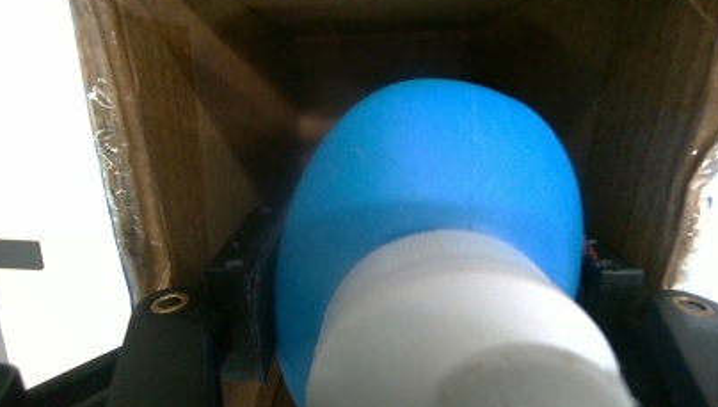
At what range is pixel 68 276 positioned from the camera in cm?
27.1

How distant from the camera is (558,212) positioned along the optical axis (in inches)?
2.89

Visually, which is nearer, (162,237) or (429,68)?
(162,237)

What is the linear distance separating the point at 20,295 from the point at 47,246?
0.047 meters

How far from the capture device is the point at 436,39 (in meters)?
0.207

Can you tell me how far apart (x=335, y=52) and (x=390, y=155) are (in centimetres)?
16.0

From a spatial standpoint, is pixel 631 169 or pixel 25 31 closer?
pixel 631 169

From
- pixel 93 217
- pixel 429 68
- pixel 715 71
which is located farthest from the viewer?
pixel 93 217

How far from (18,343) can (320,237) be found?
0.338m

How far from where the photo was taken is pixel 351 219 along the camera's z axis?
0.071 meters

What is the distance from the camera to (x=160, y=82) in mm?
71

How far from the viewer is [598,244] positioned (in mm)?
74

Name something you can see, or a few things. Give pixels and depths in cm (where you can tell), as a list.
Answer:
- white cap (459, 335)
- blue bottle (432, 191): 6.9 cm

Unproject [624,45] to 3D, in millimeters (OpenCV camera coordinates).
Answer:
(57, -34, 81)

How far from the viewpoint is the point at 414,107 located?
2.83 inches

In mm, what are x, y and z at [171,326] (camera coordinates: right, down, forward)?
(-30, 19, 61)

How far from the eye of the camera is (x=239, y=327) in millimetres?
71
